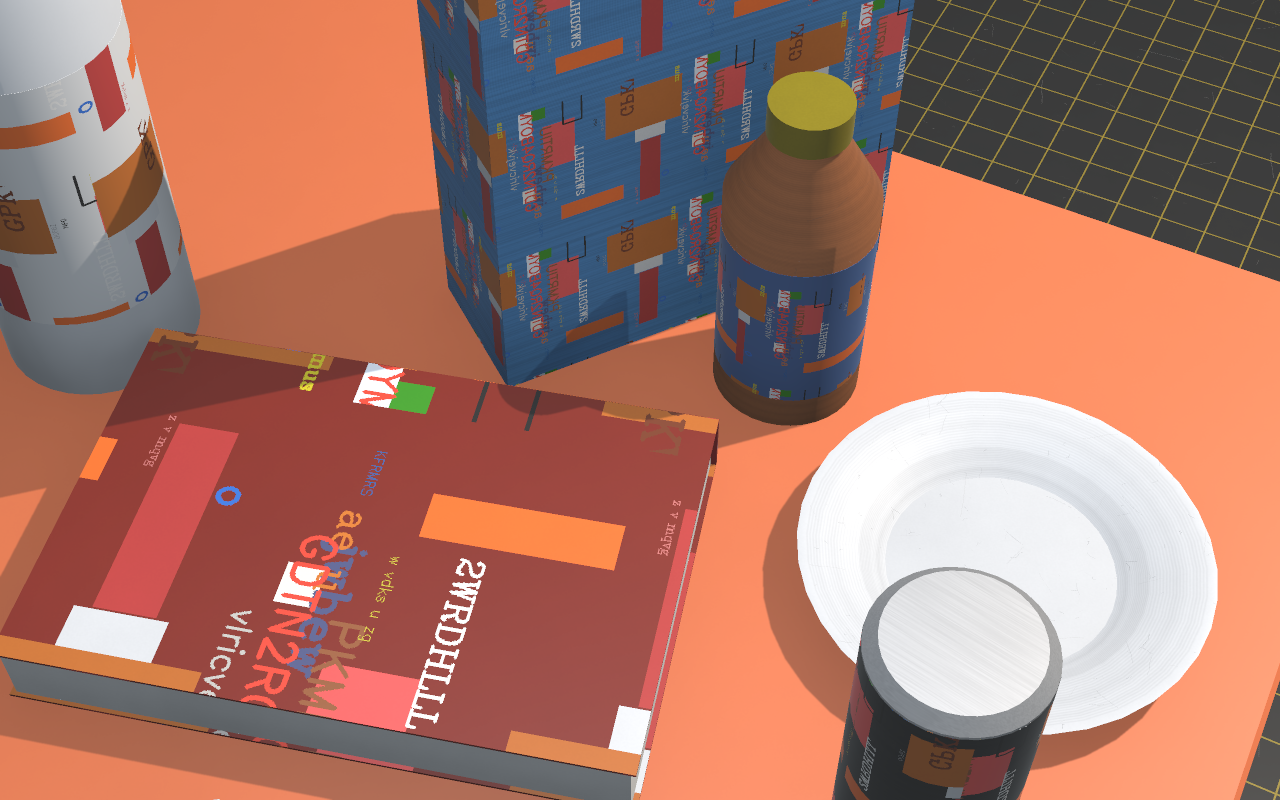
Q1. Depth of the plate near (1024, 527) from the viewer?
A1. Estimated at 66.5 centimetres.

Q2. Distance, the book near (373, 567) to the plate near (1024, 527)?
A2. Around 23.4 centimetres, point to point.

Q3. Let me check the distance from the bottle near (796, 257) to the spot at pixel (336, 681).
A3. My estimate is 21.0 centimetres.

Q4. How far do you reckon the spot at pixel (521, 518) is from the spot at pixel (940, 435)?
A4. Approximately 16.2 centimetres.

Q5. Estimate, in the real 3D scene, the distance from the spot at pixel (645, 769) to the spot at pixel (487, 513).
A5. ~10.5 centimetres

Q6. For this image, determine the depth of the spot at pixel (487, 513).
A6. Approximately 64.0 centimetres.

